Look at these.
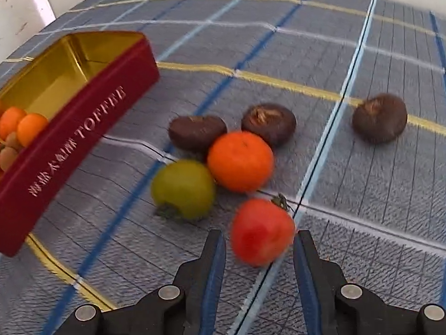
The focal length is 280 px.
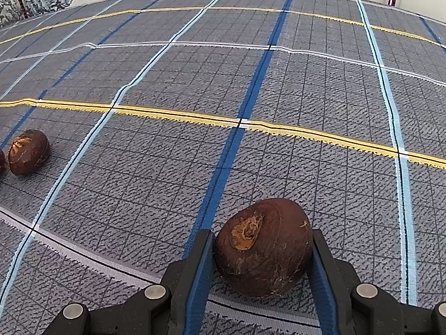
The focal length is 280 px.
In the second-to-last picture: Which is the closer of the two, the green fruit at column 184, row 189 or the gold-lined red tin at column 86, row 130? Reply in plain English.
Going with the green fruit.
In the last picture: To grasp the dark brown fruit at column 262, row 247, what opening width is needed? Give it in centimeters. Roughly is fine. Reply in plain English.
I'd put it at 4 cm.
